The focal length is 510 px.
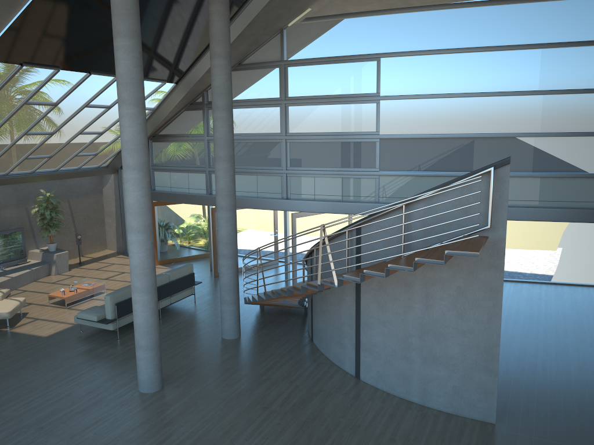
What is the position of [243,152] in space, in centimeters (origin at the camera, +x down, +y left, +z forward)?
(-191, 144, 1394)

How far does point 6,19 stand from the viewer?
7903mm

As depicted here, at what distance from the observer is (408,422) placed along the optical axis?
7.10 m

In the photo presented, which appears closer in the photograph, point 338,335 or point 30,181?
point 338,335

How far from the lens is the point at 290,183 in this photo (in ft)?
44.1

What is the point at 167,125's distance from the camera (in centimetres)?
1526

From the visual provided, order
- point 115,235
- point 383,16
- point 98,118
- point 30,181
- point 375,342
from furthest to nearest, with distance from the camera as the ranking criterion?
1. point 115,235
2. point 30,181
3. point 98,118
4. point 383,16
5. point 375,342

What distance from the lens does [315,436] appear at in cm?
683

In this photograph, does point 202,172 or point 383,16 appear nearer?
point 383,16

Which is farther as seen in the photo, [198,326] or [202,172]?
[202,172]

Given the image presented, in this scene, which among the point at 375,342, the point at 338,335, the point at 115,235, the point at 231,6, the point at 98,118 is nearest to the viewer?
the point at 375,342

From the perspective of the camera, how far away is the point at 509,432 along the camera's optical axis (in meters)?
6.84

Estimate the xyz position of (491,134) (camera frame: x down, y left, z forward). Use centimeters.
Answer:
(-197, -433, 1146)

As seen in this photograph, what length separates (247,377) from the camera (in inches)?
334

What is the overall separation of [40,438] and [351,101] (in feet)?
30.5

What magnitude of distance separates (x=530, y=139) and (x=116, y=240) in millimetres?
13273

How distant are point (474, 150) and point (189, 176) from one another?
312 inches

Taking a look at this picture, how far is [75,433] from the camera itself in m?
6.95

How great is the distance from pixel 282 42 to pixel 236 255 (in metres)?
5.94

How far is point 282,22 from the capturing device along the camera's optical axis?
491 inches

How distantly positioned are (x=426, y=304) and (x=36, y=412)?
19.2 ft

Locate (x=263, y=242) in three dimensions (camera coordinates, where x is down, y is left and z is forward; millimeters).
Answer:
(599, 999, 15401)

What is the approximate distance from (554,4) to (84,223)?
581 inches
